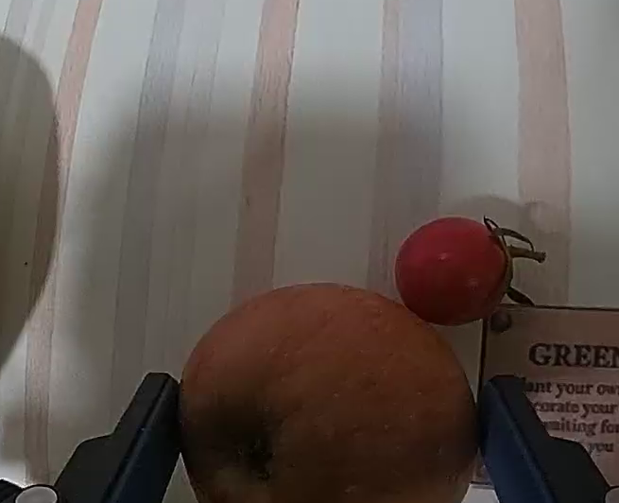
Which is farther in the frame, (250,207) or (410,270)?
(250,207)

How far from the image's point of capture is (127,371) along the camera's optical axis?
0.584ft

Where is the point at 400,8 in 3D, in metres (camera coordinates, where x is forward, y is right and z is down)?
(0.162, 0.027, -0.072)

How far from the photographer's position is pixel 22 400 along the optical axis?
192 millimetres

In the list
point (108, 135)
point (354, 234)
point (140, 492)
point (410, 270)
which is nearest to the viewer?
point (140, 492)

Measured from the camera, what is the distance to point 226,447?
103mm

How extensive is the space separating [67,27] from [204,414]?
0.171m

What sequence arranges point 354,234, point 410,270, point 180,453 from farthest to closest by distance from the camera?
point 354,234
point 410,270
point 180,453

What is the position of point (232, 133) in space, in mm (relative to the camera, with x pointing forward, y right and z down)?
(175, -24, -36)

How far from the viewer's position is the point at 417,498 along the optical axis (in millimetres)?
100

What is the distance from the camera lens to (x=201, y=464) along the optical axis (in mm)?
105

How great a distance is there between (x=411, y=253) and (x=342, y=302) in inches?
1.20

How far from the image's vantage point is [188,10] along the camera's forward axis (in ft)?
0.610

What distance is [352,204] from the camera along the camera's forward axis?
160mm

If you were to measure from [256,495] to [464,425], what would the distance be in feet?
0.134

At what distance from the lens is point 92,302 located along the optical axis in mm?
185

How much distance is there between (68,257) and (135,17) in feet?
0.291

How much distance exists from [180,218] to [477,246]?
0.091 m

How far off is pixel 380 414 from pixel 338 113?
9.4 cm

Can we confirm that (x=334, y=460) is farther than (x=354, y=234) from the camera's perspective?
No

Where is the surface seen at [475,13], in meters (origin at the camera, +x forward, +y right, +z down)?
(0.154, 0.048, -0.068)

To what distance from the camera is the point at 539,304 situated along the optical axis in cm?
14.1

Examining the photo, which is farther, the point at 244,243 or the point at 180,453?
the point at 244,243
